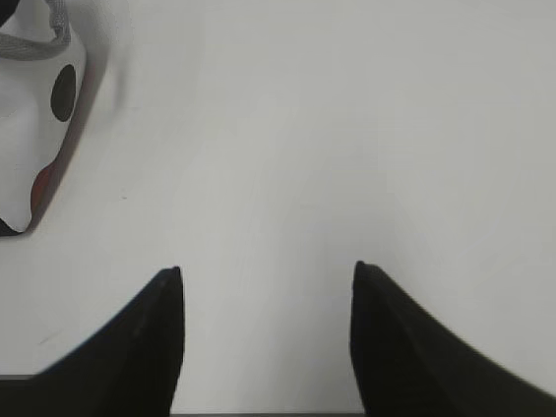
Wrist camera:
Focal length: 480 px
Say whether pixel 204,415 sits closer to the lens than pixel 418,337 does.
No
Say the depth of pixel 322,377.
12.9 inches
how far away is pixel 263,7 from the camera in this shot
21.0 inches
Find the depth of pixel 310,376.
12.9 inches
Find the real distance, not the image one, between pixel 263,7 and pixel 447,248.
13.1 inches
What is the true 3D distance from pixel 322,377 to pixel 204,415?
3.2 inches
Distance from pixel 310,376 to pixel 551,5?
17.8 inches
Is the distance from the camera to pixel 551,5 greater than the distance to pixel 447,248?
Yes
